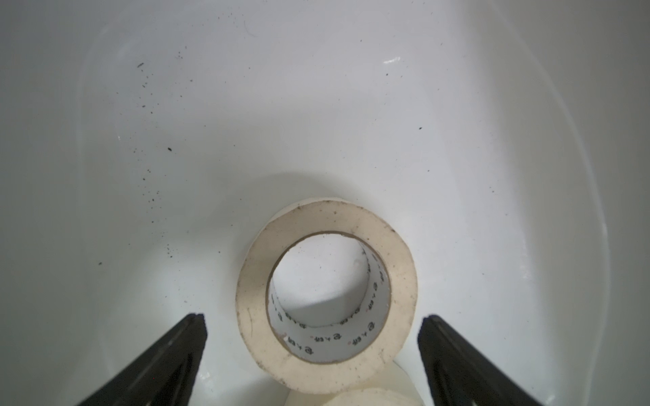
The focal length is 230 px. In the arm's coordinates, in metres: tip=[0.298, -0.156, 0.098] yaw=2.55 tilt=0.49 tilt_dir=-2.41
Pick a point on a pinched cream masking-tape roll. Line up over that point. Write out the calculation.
Pinched cream masking-tape roll: at (319, 360)
Spot straight below the gripper: (303, 268)
Offset right in the image ≈ 0.007 m
Offset up in the image ≈ -0.047 m
Image right, in the arm's axes = (cos(yaw), sin(yaw)) = (cos(2.55), sin(2.55)) = (-0.830, 0.558)
Image up, in the arm's axes = (-sin(yaw), cos(yaw)) = (-0.558, -0.830)
Move = offset right × image right + offset up × image up = 0.007 × (-0.830, 0.558) + (-0.047) × (-0.558, -0.830) = (0.020, 0.043) m
New position = tip + move = (0.298, -0.156) + (0.020, 0.043) = (0.318, -0.113) m
Distance to move = √(0.020² + 0.043²) = 0.047 m
Lined up to begin with (within 0.02 m)? 0.047 ≥ 0.02, so no
